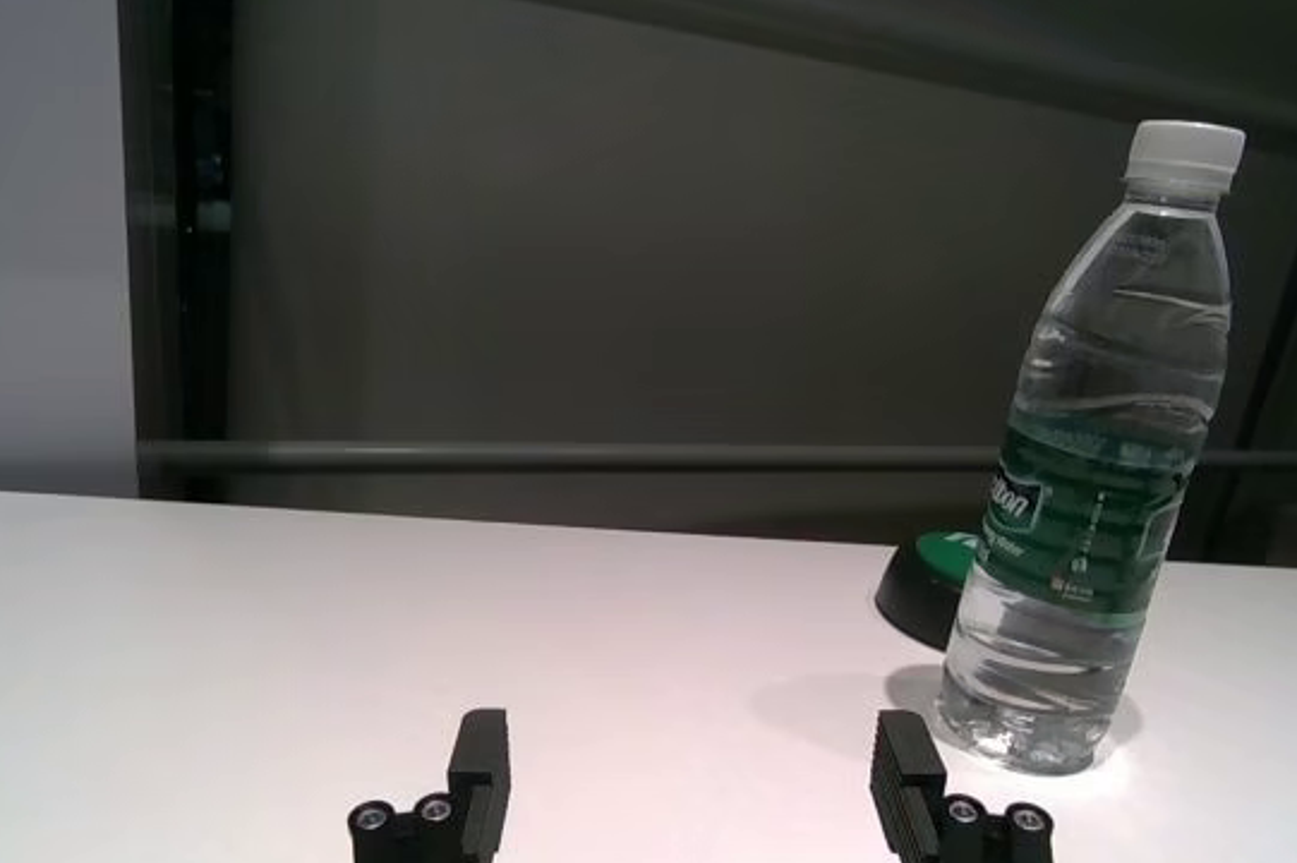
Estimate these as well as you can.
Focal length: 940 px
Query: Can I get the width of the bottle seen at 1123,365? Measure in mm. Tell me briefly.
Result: The physical width of the bottle seen at 1123,365 comes out to 57 mm.
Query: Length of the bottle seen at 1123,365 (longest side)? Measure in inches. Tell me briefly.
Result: The length of the bottle seen at 1123,365 is about 8 in.
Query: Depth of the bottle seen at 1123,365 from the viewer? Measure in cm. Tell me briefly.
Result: The bottle seen at 1123,365 is at a depth of 28 cm.
